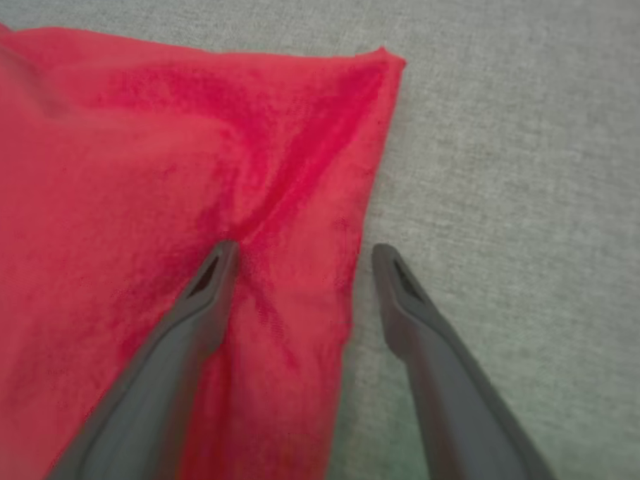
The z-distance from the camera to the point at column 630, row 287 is nine centimetres.
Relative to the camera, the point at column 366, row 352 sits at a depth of ten centimetres.
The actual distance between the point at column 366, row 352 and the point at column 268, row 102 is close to eight centimetres.
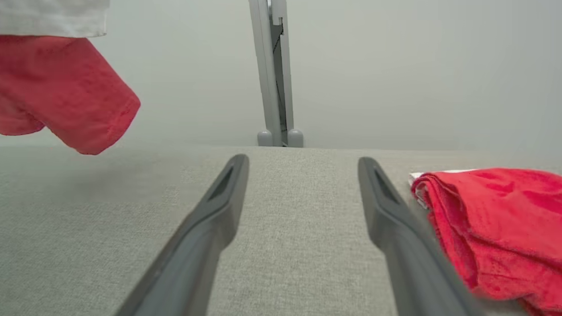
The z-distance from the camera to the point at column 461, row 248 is eighteen centimetres.
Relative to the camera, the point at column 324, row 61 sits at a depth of sixty centimetres.
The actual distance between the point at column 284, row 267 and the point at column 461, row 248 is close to thirteen centimetres.
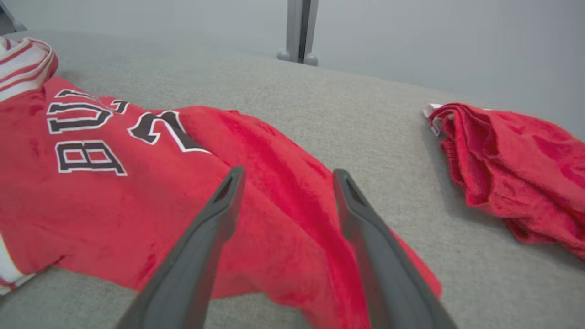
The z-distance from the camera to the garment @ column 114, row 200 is sixteen centimetres.
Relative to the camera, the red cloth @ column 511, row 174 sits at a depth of sixteen centimetres.
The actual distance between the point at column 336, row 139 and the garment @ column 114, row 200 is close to nineteen centimetres.
